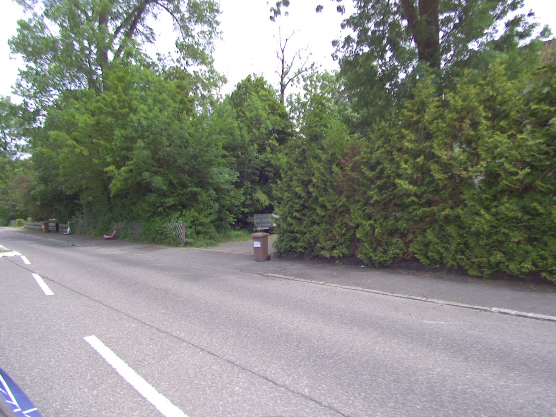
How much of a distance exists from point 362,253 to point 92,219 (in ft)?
70.7

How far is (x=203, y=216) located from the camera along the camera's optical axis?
18314 mm

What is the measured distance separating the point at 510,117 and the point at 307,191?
563 centimetres

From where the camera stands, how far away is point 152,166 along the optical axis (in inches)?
695

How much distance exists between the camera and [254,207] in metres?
25.2

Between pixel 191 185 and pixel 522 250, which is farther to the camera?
pixel 191 185

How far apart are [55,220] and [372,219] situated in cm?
3608

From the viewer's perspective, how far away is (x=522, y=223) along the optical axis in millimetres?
7328

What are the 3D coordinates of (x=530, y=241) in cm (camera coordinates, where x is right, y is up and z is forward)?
(531, -68, 731)

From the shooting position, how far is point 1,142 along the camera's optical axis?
47.8 m

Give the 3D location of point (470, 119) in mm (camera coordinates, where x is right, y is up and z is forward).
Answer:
(4435, 1996, 7982)

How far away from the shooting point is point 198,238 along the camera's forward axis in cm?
1773

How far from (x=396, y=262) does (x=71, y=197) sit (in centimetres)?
2733

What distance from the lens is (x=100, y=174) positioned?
21.3 meters

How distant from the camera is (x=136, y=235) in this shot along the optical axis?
19767 mm

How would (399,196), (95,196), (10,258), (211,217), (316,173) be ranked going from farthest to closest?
(95,196) > (211,217) > (10,258) > (316,173) > (399,196)

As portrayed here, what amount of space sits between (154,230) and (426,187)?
14.0 metres

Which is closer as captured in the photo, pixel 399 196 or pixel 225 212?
pixel 399 196

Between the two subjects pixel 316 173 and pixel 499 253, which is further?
pixel 316 173

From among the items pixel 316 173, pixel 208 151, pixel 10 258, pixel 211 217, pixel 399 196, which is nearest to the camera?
pixel 399 196

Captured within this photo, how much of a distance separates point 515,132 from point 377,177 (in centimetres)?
325

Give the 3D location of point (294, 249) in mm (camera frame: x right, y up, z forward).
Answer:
(538, -1305, 11417)

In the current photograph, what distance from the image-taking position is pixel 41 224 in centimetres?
3041
